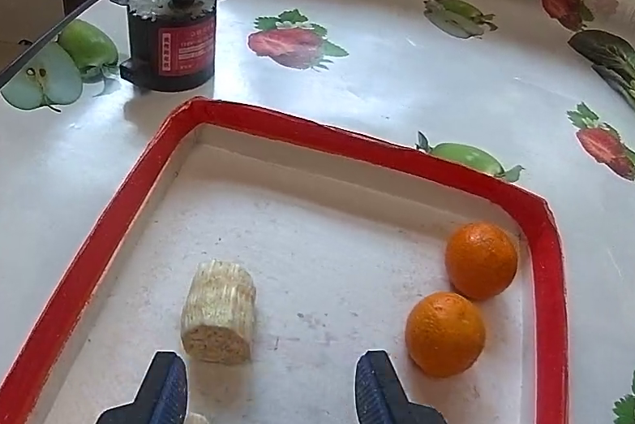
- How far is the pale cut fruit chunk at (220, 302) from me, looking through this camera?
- 18.8 centimeters
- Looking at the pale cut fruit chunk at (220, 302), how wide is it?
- 2.7 centimeters
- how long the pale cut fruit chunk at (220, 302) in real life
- 4.0 centimeters
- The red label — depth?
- 28.8 centimeters
